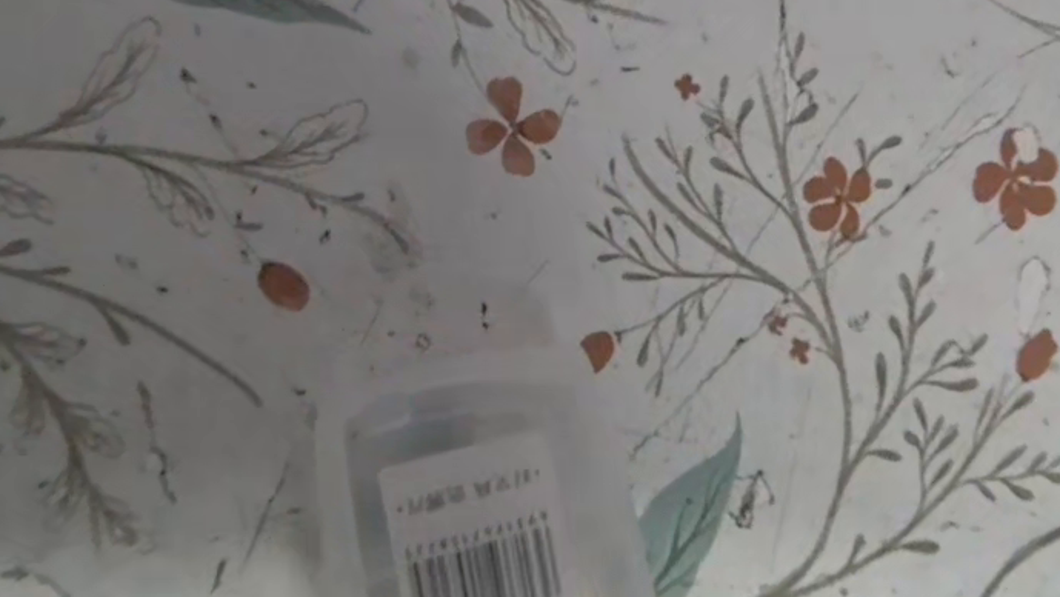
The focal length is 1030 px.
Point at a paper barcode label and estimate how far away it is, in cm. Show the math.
Location: (477, 579)
Opposite edges: (412, 596), (554, 562)
Size in pixels = √((554 − 412)² + (596 − 562)²) = 146 px
Real size ≈ 2.0 cm
Distance = focal length × real size / size in pixels = 1030 × 2.0 / 146 = 14.1 cm
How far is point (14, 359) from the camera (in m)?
0.15
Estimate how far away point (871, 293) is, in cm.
17.8
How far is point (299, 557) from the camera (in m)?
0.15
